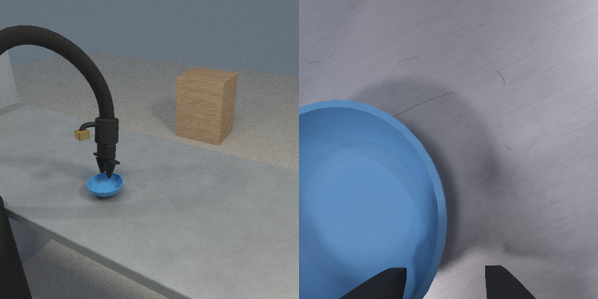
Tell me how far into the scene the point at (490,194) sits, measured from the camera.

In this image, the depth of the point at (490,194) is roughly 5.0 inches.

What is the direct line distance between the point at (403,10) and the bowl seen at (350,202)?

In the real scene, the point at (403,10) and the bowl seen at (350,202) are separated by 4.0 inches, point to point.

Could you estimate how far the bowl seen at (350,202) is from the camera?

The bowl seen at (350,202) lies at roughly 5.5 inches from the camera.

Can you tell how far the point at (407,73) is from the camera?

Measured from the camera, the point at (407,73) is 5.6 inches away.

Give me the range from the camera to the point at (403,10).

In this image, the depth of the point at (403,10) is roughly 5.8 inches.

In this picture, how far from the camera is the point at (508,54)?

From where the picture was taken, the point at (508,54) is about 5.2 inches away.

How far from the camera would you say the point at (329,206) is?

Seen from the camera, the point at (329,206) lies at a depth of 5.6 inches.

